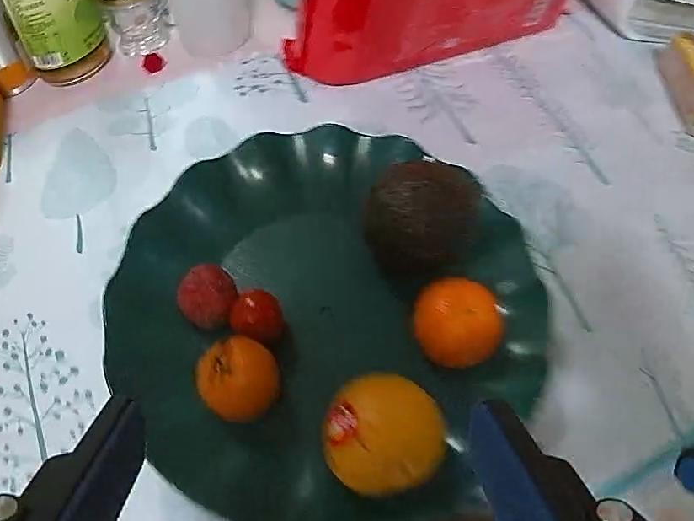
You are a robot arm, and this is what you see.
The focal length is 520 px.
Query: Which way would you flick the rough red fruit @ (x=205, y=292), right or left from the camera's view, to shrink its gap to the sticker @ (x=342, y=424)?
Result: Right.
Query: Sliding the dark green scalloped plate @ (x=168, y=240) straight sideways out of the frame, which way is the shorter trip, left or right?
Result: Left.
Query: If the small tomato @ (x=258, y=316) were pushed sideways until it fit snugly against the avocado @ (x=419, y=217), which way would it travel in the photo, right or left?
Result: Right.
